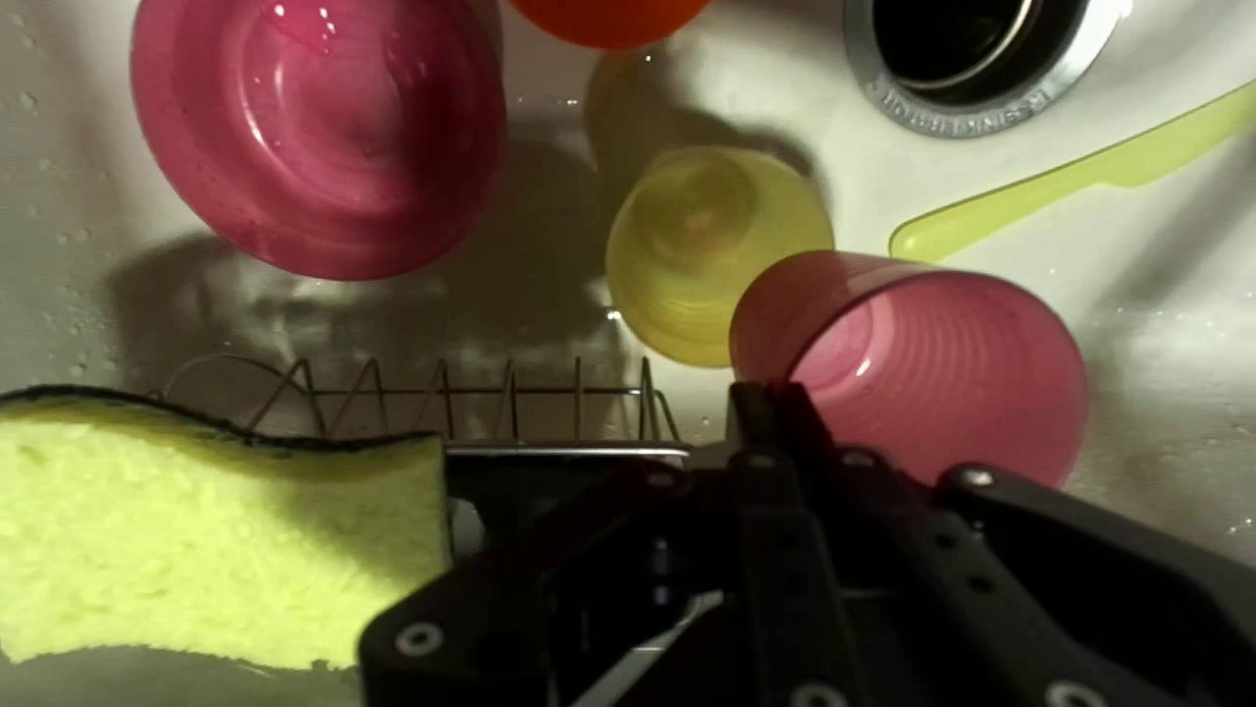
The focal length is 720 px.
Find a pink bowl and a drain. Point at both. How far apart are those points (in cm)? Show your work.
Pink bowl: pixel (315, 196), depth ~ 29.4 cm
Drain: pixel (968, 119), depth ~ 30.8 cm
Offset across the image ~ 27.5 cm
Depth offset = 30.8 - 29.4 = 1.4 cm
Distance = sqrt(offset across the image**2 + depth offset**2) = sqrt(27.5**2 + 1.4**2) = 27.5 cm
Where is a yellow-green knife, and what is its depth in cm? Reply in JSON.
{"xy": [1059, 186], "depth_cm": 31.9}
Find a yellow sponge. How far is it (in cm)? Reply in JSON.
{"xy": [225, 539], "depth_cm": 17.4}
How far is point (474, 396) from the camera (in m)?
0.330
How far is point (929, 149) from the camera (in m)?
0.312
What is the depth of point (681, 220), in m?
0.315
